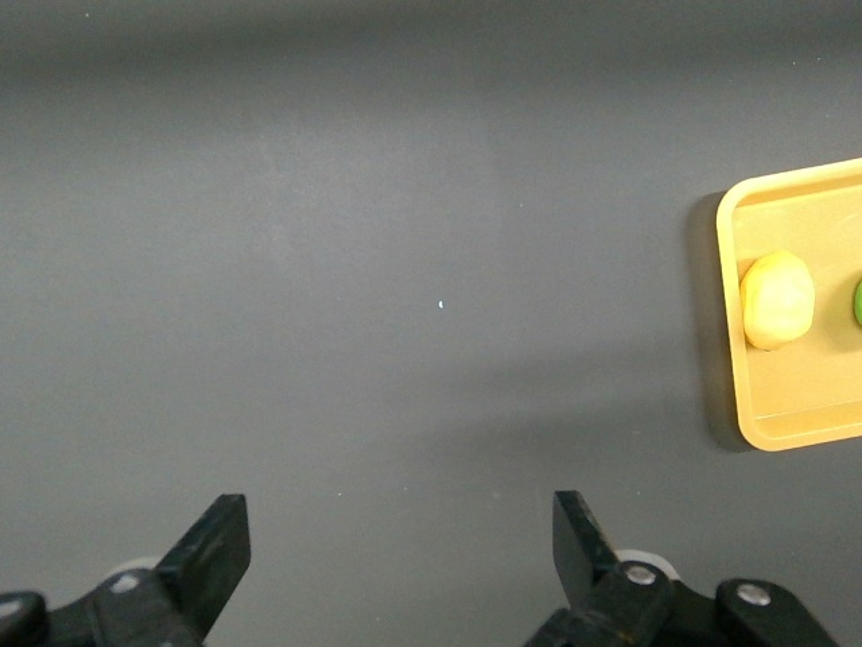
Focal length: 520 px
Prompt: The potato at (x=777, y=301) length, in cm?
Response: 8.7 cm

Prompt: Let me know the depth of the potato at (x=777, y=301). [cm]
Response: 45.7 cm

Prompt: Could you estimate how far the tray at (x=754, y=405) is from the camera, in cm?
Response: 52.0 cm

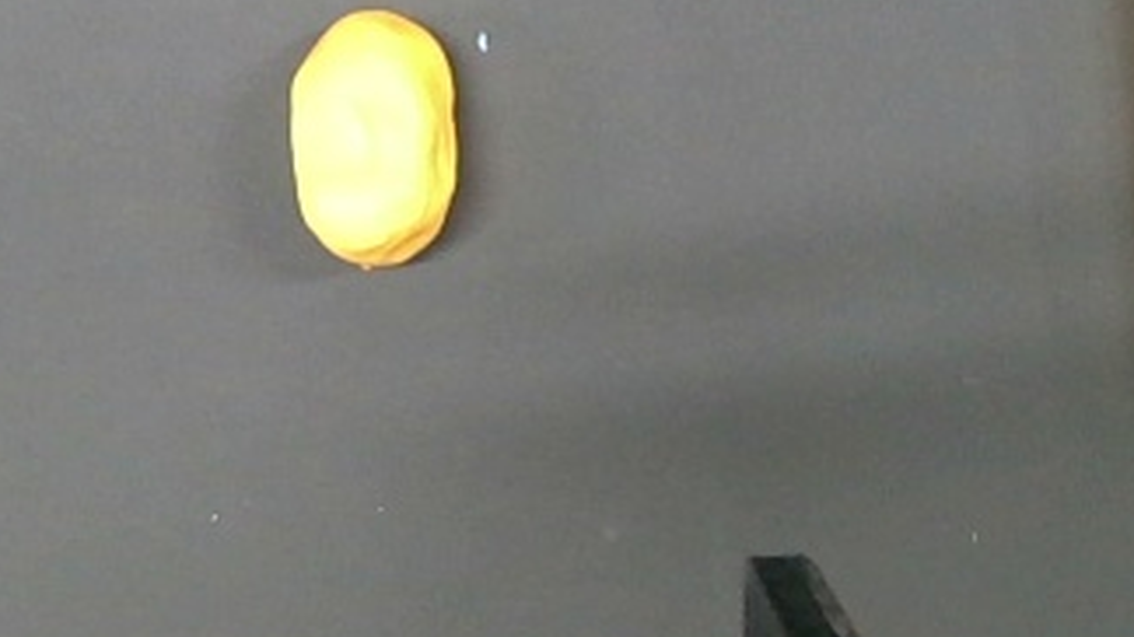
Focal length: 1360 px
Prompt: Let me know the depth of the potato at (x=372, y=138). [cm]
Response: 47.5 cm

